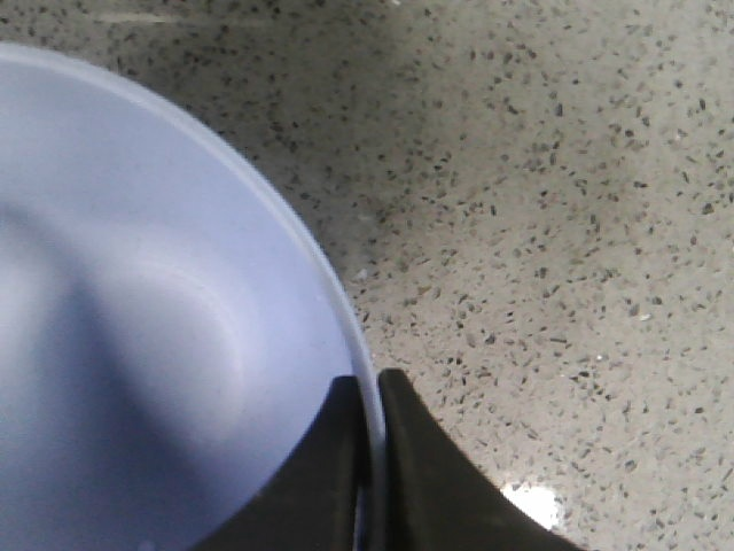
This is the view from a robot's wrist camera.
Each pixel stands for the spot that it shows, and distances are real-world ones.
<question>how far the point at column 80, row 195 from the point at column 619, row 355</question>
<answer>147 millimeters</answer>
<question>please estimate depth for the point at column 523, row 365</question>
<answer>164 millimeters</answer>
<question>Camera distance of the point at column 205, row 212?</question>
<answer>127 millimeters</answer>
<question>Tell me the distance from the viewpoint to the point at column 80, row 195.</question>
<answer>129 millimeters</answer>
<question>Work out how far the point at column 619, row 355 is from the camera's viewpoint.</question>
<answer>162 millimeters</answer>
